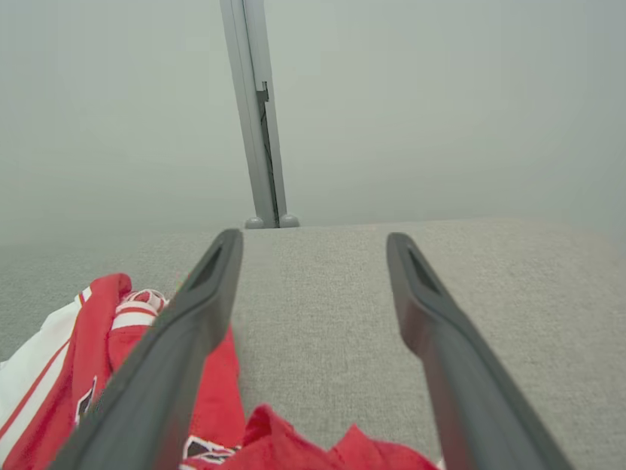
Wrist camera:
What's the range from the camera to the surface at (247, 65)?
61.7 centimeters.

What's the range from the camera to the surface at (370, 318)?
28.3 centimeters.

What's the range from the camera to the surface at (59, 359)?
23.8 centimeters.

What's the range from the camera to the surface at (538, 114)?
61.4 centimeters.

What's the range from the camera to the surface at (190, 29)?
59.1 centimeters.

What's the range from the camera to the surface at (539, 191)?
68.0 centimeters.

